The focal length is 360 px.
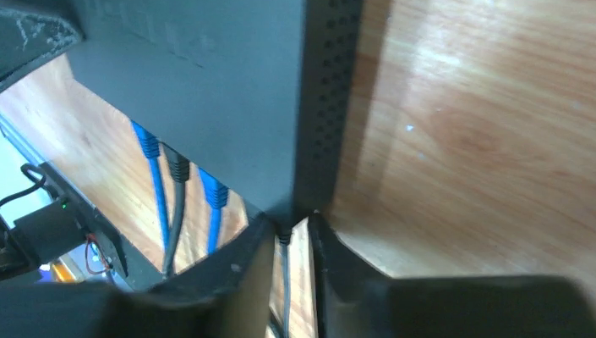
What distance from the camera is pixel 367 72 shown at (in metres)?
0.105

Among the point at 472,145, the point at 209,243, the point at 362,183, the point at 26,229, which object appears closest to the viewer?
the point at 472,145

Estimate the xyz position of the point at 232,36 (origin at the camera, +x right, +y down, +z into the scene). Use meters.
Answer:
(-0.018, -0.036, 0.101)

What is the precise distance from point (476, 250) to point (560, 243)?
0.074ft

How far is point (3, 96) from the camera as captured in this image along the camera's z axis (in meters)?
0.492

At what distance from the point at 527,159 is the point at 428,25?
0.040 meters

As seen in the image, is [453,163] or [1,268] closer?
[453,163]

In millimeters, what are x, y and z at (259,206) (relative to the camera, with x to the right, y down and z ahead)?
(-14, 13, 131)

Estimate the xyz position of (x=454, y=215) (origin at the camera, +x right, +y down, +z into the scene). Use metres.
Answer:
(0.046, 0.014, 0.106)

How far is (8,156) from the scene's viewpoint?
660mm

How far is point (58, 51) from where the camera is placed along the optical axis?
16.5cm

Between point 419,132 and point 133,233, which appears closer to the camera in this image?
point 419,132

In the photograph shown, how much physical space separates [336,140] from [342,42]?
0.032m

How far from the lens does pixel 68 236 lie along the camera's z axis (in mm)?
436

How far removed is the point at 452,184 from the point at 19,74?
0.185 metres

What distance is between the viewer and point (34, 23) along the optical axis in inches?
6.05

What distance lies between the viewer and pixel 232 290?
2.71 inches

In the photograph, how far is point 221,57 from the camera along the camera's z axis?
0.353 feet

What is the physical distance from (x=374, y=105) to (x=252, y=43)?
39 millimetres

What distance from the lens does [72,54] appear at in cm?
18.4

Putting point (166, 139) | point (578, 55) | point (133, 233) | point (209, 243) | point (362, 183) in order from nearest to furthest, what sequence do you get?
point (578, 55)
point (362, 183)
point (166, 139)
point (209, 243)
point (133, 233)

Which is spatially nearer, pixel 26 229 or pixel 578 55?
pixel 578 55

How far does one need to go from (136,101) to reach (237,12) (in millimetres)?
83
